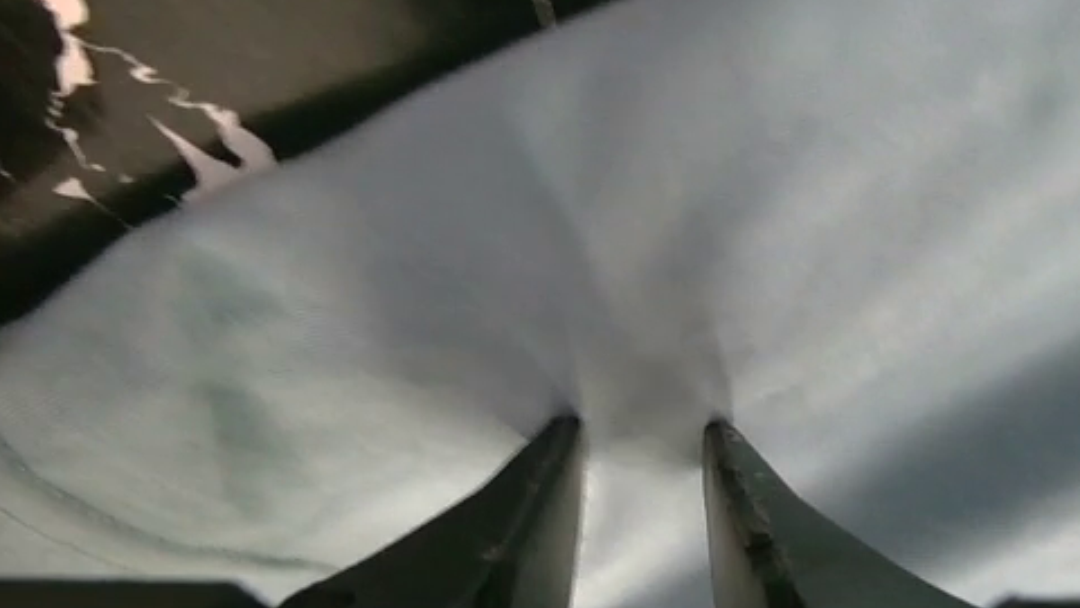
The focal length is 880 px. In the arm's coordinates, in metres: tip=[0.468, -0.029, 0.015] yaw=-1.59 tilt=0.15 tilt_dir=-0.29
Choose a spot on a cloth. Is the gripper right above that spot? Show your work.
Cloth: at (964, 188)
Going straight down, the gripper lands at: (637, 439)
Error right in the picture: about 0.043 m
Error up in the picture: about 0.051 m
Picture right, in the arm's axes = (cos(yaw), sin(yaw)) = (cos(-1.59), sin(-1.59)) = (-0.019, -1.000)
Picture up, in the arm's axes = (-sin(yaw), cos(yaw)) = (1.000, -0.019)
Move = error right * picture right + error up * picture up = 0.043 * (-0.019, -1.000) + 0.051 * (1.000, -0.019) = (0.050, -0.044) m
Target = tip + move = (0.468, -0.029) + (0.050, -0.044) = (0.518, -0.073) m
Length of the move = sqrt(0.050^2 + (-0.044)^2) = 0.067 m
Lined up (within 0.02 m)? 0.067 >= 0.02, so no
